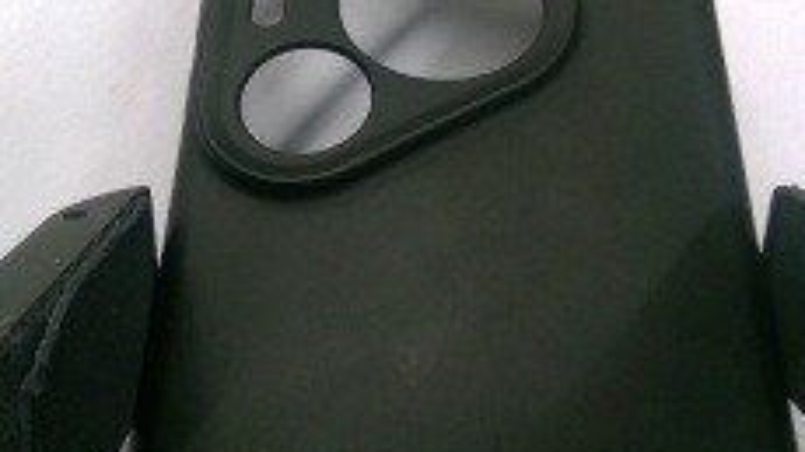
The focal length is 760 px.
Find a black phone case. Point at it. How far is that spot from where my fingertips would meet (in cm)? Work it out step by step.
Where the fingertips would meet: pixel (447, 264), depth ≈ 11.2 cm
Black phone case: pixel (467, 446), depth ≈ 8.2 cm
Ahead = object depth - fingertip depth = 8.2 - 11.2 = -3.0 cm
Right of the fingertips ≈ -0.1 cm
Down from the fingertips ≈ 1.8 cm
Straight-line distance = √(ahead² + right² + down²) = √((-3.0)² + (-0.1)² + 1.8²) = 3.5 cm
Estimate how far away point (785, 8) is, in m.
0.148
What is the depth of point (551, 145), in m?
0.095
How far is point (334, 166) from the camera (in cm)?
9.3
